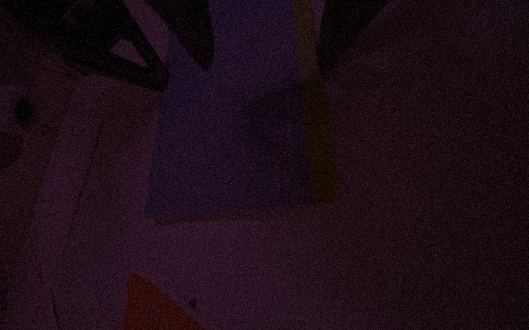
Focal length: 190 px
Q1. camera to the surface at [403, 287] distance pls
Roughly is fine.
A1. approximately 62 mm

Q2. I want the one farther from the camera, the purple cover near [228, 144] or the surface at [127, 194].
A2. the surface at [127, 194]

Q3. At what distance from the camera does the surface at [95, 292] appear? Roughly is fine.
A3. approximately 183 mm

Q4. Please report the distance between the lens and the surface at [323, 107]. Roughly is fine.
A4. approximately 91 mm

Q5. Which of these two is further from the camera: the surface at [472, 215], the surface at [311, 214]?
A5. the surface at [311, 214]

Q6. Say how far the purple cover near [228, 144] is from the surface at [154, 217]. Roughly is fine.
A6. approximately 89 mm

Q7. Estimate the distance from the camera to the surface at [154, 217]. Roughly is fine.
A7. approximately 149 mm

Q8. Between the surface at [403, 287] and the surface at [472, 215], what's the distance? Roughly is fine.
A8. approximately 31 mm

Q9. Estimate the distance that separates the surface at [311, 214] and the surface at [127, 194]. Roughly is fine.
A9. approximately 190 mm

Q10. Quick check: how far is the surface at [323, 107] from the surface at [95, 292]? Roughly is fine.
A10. approximately 261 mm

